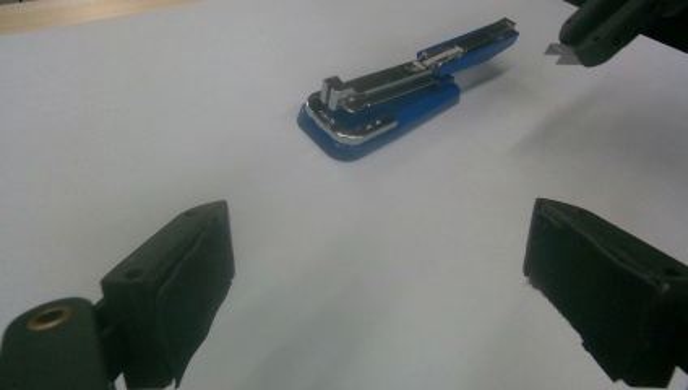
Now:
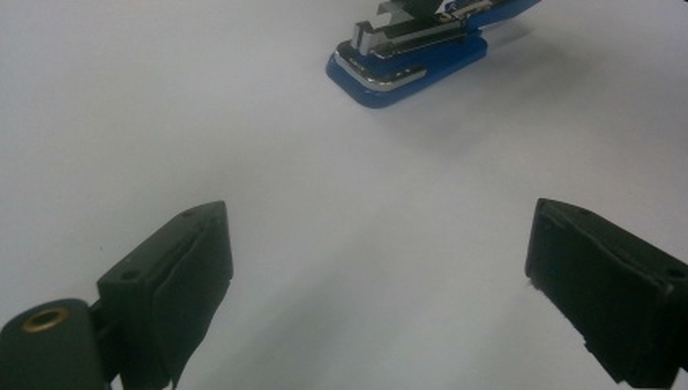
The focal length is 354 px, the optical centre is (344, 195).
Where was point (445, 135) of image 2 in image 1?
[416, 188]
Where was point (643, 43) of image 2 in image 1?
[611, 83]
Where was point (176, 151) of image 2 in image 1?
[138, 216]
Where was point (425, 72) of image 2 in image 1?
[396, 123]
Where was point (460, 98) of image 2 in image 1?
[431, 147]
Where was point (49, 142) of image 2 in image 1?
[3, 209]
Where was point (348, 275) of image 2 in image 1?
[311, 350]
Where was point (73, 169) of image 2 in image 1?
[28, 240]
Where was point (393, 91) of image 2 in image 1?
[363, 145]
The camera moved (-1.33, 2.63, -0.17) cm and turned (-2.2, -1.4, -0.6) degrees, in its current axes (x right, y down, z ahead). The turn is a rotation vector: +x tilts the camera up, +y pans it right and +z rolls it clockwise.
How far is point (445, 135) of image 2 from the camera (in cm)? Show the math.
In image 1: (416, 188)
Lens distortion: small
With the camera's turn undone = (416, 188) rotated by (2.2, 1.4, 0.6) degrees = (425, 175)
Shift in y = 175 - 135 = 40 px
Pixels from centre = 175 - 195 = -20 px
Depth = (focal length * move down - pixels from centre * move ahead) / shift = (354 * 2.63 - (-20) * (-0.17)) / 40 = (931.02 - 3.4) / 40 = 927.62 / 40 = 23.2 cm
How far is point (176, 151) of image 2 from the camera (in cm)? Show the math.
In image 1: (138, 216)
Lens distortion: small
With the camera's turn undone = (138, 216) rotated by (2.2, 1.4, 0.6) degrees = (150, 200)
Shift in y = 200 - 151 = 49 px
Pixels from centre = 200 - 195 = 5 px
Depth = (focal length * move down - pixels from centre * move ahead) / shift = (354 * 2.63 - 5 * (-0.17)) / 49 = (931.02 - (-0.85)) / 49 = 931.87 / 49 = 19.0 cm
